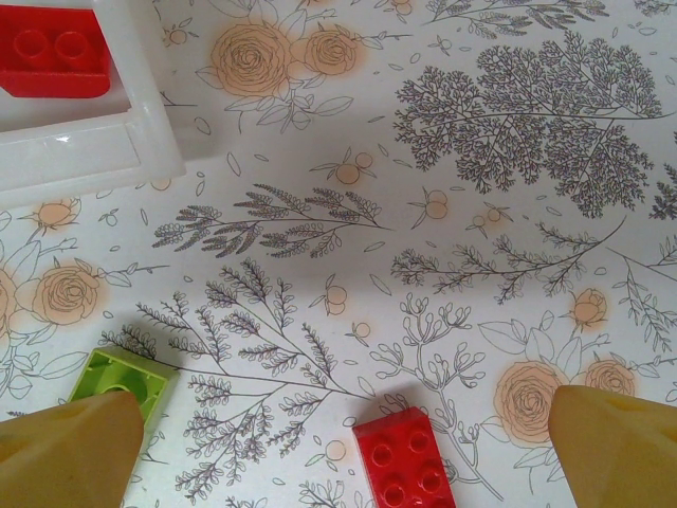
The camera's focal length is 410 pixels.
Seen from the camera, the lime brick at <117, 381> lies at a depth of 17 centimetres.
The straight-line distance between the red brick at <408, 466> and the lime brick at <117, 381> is 13 centimetres.
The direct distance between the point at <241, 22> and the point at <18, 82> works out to 11 centimetres.
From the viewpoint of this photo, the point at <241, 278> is 19 centimetres away.
